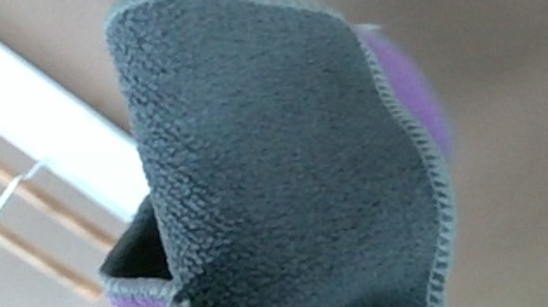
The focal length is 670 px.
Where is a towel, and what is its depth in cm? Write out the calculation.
Position in the image: (276, 269)
Edge pixels: (124, 234), (452, 239)
Size in the image = √((452 - 124)² + (239 - 234)²) = 328 px
Physical size ≈ 7.6 cm
Distance = focal length · physical size / size in the image = 670 · 7.6 / 328 = 15.5 cm
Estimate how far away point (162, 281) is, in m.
0.147
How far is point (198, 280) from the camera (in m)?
0.141
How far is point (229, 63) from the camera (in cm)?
15.0
